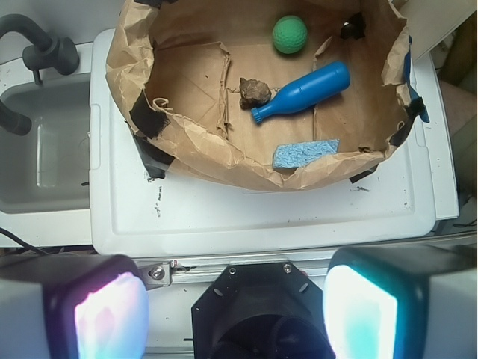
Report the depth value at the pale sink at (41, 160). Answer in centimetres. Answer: approx. 38.2 centimetres
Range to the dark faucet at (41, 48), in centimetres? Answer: approx. 28.5 centimetres
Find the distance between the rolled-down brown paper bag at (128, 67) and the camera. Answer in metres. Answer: approx. 0.204 metres
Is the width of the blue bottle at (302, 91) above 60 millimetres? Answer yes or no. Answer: no
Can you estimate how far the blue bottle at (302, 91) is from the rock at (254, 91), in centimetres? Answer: approx. 5.2 centimetres
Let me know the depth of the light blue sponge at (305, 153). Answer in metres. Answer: approx. 0.260 metres
